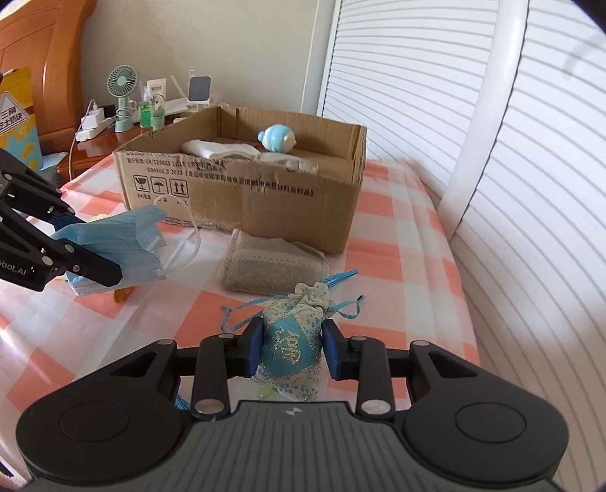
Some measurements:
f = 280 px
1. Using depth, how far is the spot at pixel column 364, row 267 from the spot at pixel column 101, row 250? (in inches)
~8.3 inches
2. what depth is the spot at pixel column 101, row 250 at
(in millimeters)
147 millimeters or so.
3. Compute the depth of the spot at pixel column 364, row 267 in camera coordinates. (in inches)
That's 9.9 inches.
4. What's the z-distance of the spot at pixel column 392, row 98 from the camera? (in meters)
0.507 meters.
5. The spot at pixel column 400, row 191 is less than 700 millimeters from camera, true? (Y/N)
Y
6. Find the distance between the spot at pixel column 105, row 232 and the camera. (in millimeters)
Roughly 142 millimeters.
